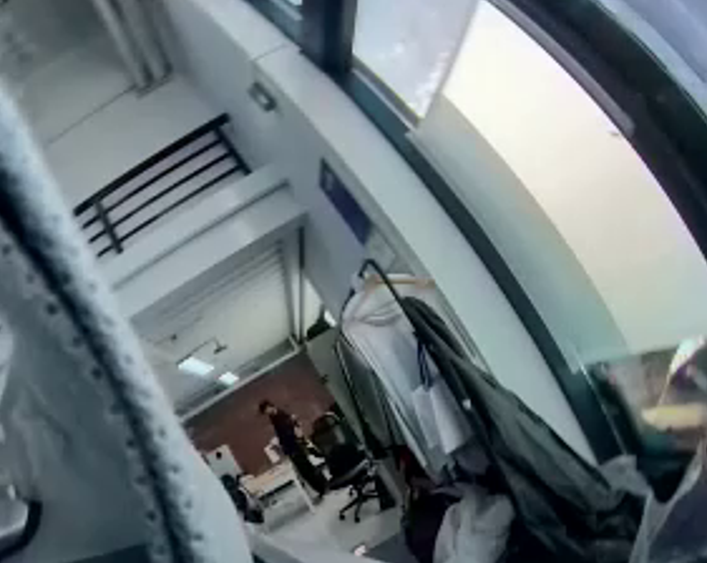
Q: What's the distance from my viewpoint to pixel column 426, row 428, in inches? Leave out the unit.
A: 61.6
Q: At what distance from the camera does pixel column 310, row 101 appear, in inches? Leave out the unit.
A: 79.6
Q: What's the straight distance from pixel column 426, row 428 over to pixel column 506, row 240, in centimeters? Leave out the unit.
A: 88.7
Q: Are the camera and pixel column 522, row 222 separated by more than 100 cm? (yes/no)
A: yes
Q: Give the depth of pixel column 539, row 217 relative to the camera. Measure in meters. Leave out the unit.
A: 1.510
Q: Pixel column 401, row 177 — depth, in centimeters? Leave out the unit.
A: 191.4
